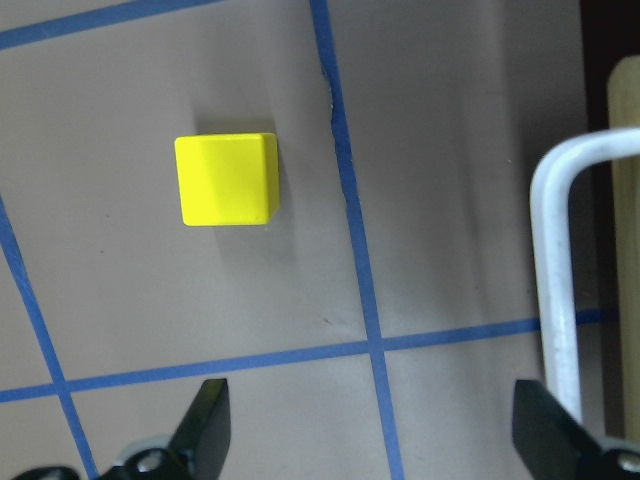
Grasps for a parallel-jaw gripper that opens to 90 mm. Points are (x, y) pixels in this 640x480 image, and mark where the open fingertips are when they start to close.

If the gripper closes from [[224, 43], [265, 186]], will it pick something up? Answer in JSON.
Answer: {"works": false, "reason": "finger_hits_object"}

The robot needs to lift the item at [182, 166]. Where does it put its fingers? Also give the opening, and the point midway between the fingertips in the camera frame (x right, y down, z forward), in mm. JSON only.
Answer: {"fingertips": [[209, 231], [260, 112]], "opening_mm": 81, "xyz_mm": [-58, -39, 286]}

